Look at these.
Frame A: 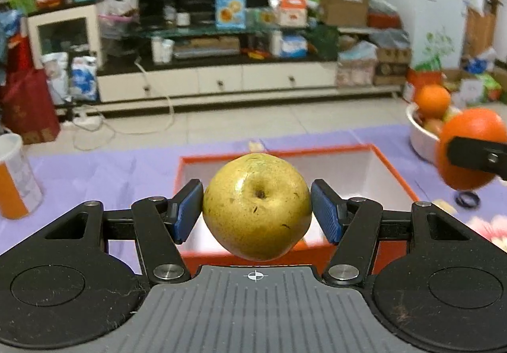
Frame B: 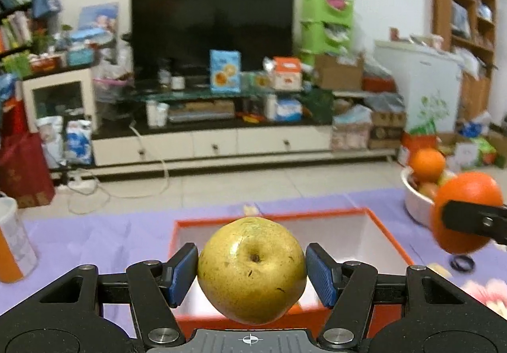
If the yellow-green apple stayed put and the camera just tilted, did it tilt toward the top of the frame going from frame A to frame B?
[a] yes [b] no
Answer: a
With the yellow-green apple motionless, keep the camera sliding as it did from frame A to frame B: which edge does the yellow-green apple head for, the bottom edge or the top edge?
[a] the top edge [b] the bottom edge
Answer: b
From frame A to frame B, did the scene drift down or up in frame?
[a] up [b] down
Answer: b
